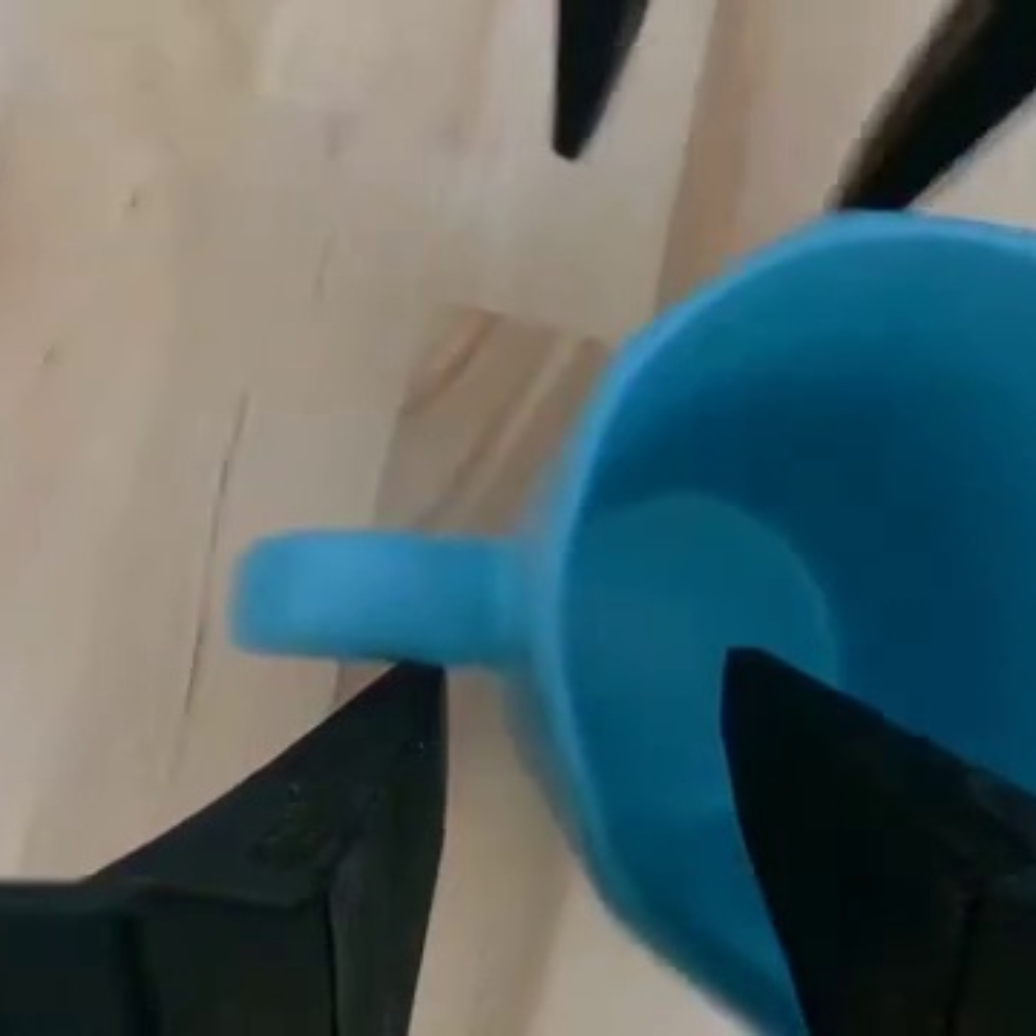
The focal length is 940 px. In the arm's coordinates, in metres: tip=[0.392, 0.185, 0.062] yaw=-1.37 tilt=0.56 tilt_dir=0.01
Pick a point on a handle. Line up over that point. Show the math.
Handle: pixel (358, 600)
Spot straight below the gripper: (519, 691)
Gap right in the picture ≈ -0.028 m
Gap up in the picture ≈ 0.008 m
Picture right, in the arm's axes = (cos(yaw), sin(yaw)) = (cos(-1.37), sin(-1.37)) = (0.199, -0.980)
Picture up, in the arm's axes = (-sin(yaw), cos(yaw)) = (0.980, 0.199)
Move = gap right × picture right + gap up × picture up = -0.028 × (0.199, -0.980) + 0.008 × (0.980, 0.199) = (0.002, 0.029) m
New position = tip + move = (0.392, 0.185) + (0.002, 0.029) = (0.394, 0.214) m
Length of the move = √(0.002² + 0.029²) = 0.029 m
Lined up before moving (within 0.02 m)? 0.029 ≥ 0.02, so no
